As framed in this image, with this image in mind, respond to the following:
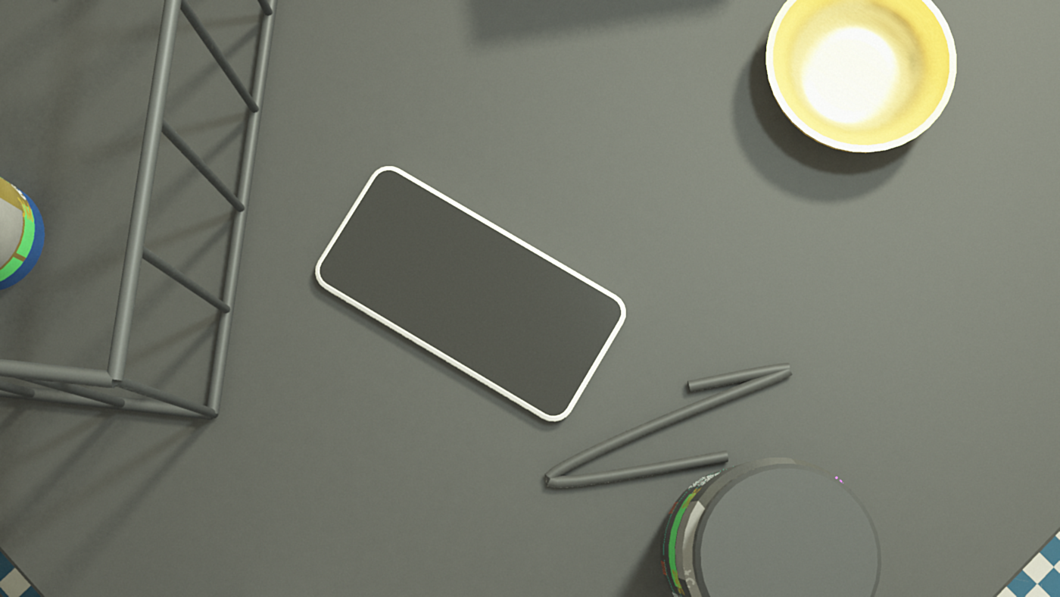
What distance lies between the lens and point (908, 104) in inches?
28.59

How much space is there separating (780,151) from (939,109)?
8.0 centimetres

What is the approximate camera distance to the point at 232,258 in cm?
71.7

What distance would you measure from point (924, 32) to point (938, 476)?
0.734 feet

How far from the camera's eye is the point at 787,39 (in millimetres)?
727

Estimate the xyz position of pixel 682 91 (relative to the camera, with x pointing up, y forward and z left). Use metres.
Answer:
(0.107, 0.737, -0.079)

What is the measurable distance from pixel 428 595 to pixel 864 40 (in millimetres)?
358

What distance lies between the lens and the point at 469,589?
698mm

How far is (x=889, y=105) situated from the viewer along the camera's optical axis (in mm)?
731

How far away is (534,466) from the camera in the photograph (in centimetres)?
70.7

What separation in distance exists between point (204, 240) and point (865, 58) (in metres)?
0.351

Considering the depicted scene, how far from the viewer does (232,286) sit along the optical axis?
71.5 centimetres

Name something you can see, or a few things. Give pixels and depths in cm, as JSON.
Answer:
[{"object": "phone", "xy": [471, 293], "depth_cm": 71.3}]

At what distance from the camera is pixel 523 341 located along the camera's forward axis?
709mm

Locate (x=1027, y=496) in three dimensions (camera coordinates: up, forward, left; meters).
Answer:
(-0.098, 0.704, -0.245)
